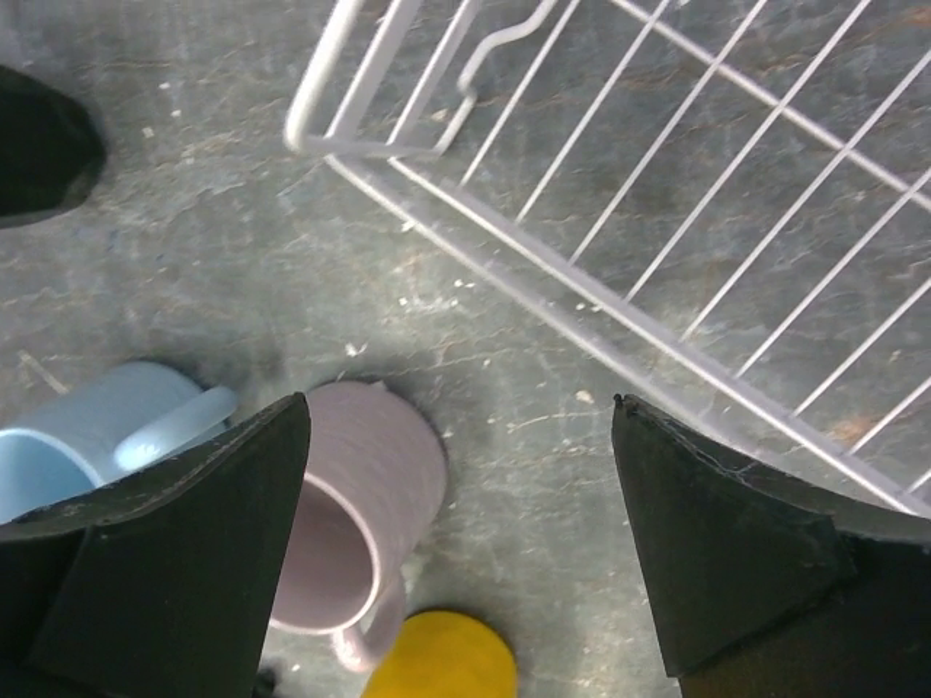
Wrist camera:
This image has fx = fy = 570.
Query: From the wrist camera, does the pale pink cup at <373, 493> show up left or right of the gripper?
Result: left
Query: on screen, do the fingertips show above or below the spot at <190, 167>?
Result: below
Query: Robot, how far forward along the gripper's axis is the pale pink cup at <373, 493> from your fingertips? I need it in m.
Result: 0.03
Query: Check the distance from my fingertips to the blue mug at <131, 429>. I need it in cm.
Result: 22
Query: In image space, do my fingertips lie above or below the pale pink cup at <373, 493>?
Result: above
